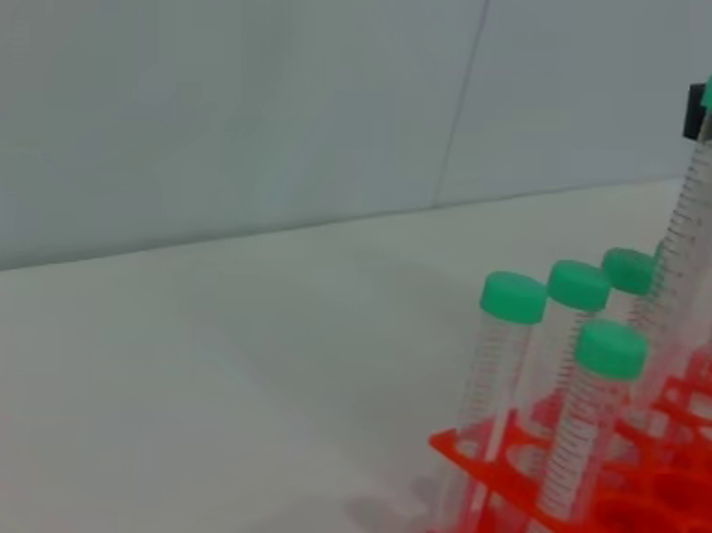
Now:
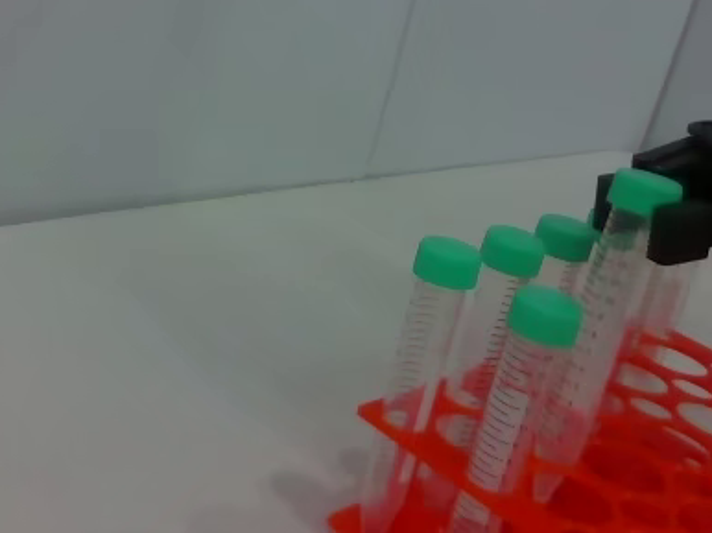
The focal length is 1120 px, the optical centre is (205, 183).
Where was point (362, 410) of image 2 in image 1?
[433, 440]
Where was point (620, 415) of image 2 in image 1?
[689, 444]
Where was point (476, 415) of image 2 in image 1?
[546, 445]
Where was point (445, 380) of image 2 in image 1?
[515, 411]
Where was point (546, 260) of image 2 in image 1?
[613, 294]
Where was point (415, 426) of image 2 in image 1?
[486, 456]
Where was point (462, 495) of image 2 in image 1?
[532, 523]
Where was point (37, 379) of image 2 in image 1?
[120, 408]
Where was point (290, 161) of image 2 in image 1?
[358, 192]
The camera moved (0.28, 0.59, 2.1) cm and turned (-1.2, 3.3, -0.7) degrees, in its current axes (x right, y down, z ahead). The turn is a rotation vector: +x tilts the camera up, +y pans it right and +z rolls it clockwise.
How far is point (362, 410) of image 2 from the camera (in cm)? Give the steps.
Same point in image 1: (433, 440)
Lens distortion: small
With the camera's turn undone = (433, 440) rotated by (1.2, -3.3, 0.7) degrees = (363, 415)
Parallax in y = 415 - 410 = 5 px, too small to triangulate
Depth: about 38.9 cm
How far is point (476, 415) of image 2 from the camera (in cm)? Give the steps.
Same point in image 1: (546, 445)
Lens distortion: small
With the camera's turn undone = (546, 445) rotated by (1.2, -3.3, 0.7) degrees = (472, 420)
Parallax in y = 420 - 415 = 5 px, too small to triangulate
Depth: about 40.3 cm
